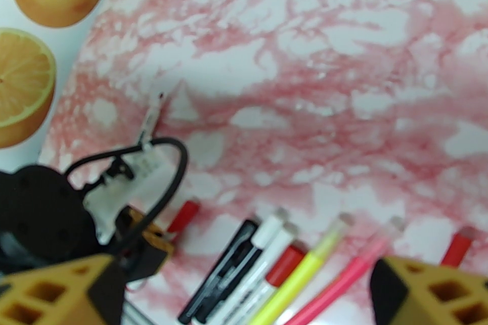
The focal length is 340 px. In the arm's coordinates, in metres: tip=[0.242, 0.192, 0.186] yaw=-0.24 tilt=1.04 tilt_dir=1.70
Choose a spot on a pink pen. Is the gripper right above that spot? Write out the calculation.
Pink pen: at (376, 245)
Going straight down, the gripper lands at: (374, 266)
Offset right in the picture ≈ 0.004 m
Offset up in the picture ≈ 0.016 m
Picture right, in the arm's axes = (cos(yaw), sin(yaw)) = (cos(-0.24), sin(-0.24)) = (0.971, -0.238)
Picture up, in the arm's axes = (-sin(yaw), cos(yaw)) = (0.238, 0.971)
Move = offset right * picture right + offset up * picture up = 0.004 * (0.971, -0.238) + 0.016 * (0.238, 0.971) = (0.008, 0.015) m
New position = tip + move = (0.242, 0.192) + (0.008, 0.015) = (0.250, 0.207) m
Length of the move = sqrt(0.008^2 + 0.015^2) = 0.017 m
Lined up (within 0.02 m)? 0.017 < 0.02, so yes
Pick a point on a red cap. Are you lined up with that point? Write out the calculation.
Red cap: at (291, 258)
Going straight down, the gripper lands at: (374, 266)
Offset right in the picture ≈ -0.067 m
Offset up in the picture ≈ 0.013 m
Picture right, in the arm's axes = (cos(yaw), sin(yaw)) = (cos(-0.24), sin(-0.24)) = (0.971, -0.238)
Picture up, in the arm's axes = (-sin(yaw), cos(yaw)) = (0.238, 0.971)
Move = offset right * picture right + offset up * picture up = -0.067 * (0.971, -0.238) + 0.013 * (0.238, 0.971) = (-0.062, 0.029) m
New position = tip + move = (0.242, 0.192) + (-0.062, 0.029) = (0.180, 0.221) m
Length of the move = sqrt((-0.062)^2 + 0.029^2) = 0.068 m
Lined up (within 0.02 m)? 0.068 >= 0.02, so no
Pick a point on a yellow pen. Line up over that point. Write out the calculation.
Yellow pen: at (315, 258)
Going straight down, the gripper lands at: (374, 266)
Offset right in the picture ≈ -0.046 m
Offset up in the picture ≈ 0.012 m
Picture right, in the arm's axes = (cos(yaw), sin(yaw)) = (cos(-0.24), sin(-0.24)) = (0.971, -0.238)
Picture up, in the arm's axes = (-sin(yaw), cos(yaw)) = (0.238, 0.971)
Move = offset right * picture right + offset up * picture up = -0.046 * (0.971, -0.238) + 0.012 * (0.238, 0.971) = (-0.042, 0.023) m
New position = tip + move = (0.242, 0.192) + (-0.042, 0.023) = (0.200, 0.215) m
Length of the move = sqrt((-0.042)^2 + 0.023^2) = 0.048 m
Lined up to begin with (within 0.02 m)? 0.048 >= 0.02, so no
